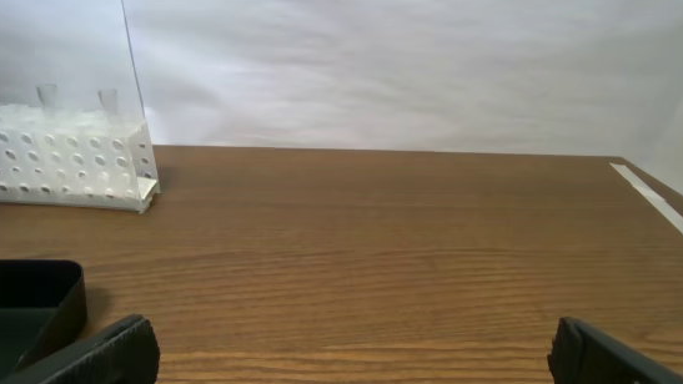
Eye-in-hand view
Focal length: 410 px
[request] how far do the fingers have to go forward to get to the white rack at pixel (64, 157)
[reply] 0.29 m.
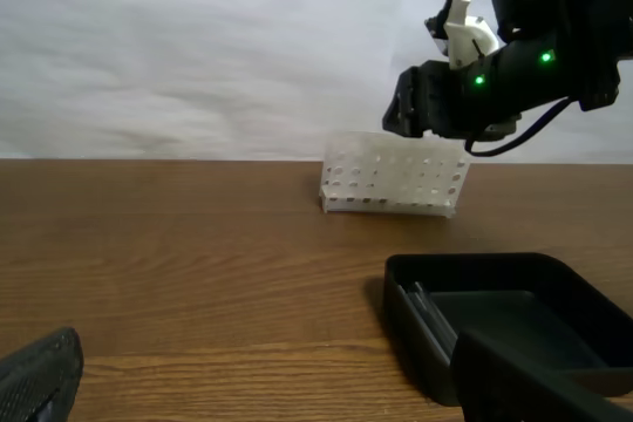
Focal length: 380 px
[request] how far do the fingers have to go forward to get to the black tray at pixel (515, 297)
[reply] 0.24 m.
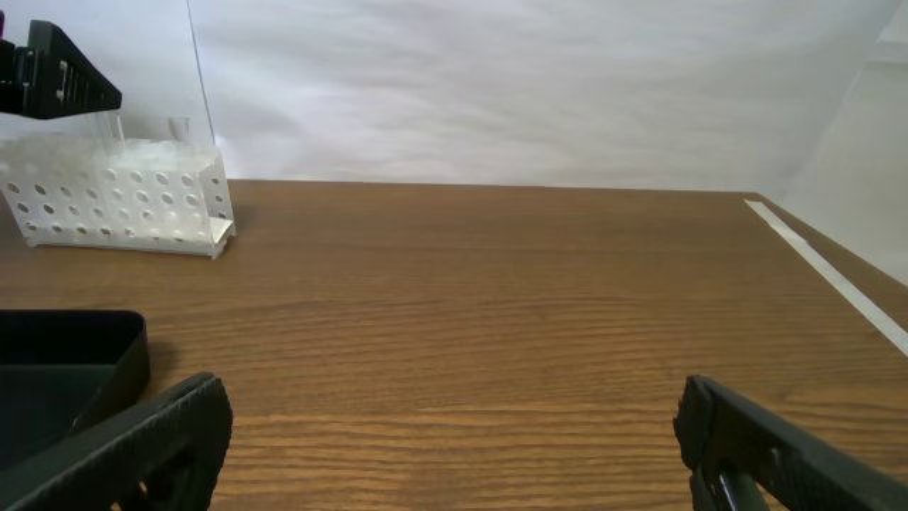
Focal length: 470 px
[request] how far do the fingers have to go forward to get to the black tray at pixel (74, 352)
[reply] 0.14 m.
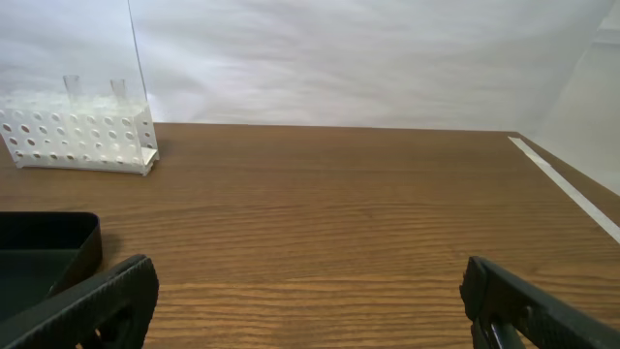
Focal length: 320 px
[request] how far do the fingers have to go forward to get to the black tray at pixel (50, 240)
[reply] 0.14 m.
